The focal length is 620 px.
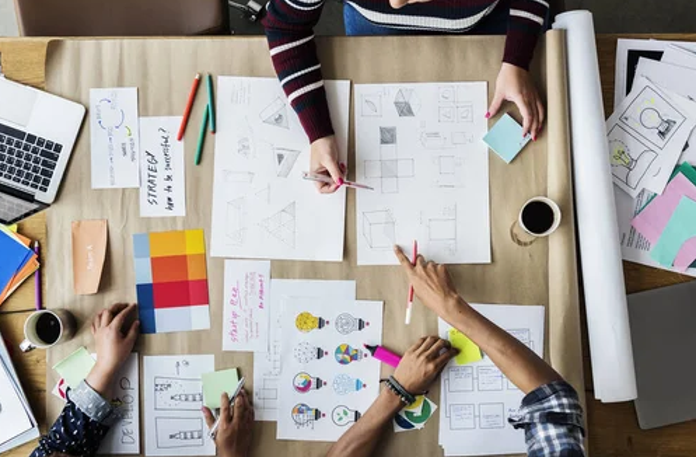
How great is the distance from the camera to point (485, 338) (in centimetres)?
113

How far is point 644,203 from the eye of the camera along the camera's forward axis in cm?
124

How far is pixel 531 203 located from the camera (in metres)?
1.17

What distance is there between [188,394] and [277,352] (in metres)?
0.19

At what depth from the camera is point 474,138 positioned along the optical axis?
4.01ft

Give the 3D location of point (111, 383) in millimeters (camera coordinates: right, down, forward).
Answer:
(-449, 294, 1164)

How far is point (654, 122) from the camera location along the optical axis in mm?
1247

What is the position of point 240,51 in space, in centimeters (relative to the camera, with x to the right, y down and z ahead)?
(-21, -35, 124)

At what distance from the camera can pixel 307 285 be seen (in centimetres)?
120

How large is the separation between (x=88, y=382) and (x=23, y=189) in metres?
0.40

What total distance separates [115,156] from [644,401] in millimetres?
1121

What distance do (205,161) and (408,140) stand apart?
0.40m

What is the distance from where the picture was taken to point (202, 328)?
119 cm

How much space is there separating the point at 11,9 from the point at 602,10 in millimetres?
1900

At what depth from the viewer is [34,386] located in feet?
3.97

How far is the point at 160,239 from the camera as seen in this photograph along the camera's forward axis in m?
1.20

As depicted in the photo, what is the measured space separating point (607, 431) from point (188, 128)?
3.27 feet

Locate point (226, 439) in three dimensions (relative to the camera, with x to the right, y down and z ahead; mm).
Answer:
(-228, 394, 1150)
